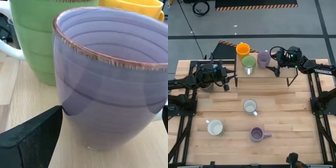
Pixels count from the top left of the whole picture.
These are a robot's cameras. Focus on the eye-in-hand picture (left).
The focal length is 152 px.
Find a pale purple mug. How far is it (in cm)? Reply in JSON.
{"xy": [122, 74], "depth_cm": 6.6}
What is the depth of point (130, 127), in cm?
9.7
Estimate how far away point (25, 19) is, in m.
0.14
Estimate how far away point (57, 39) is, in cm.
7.4
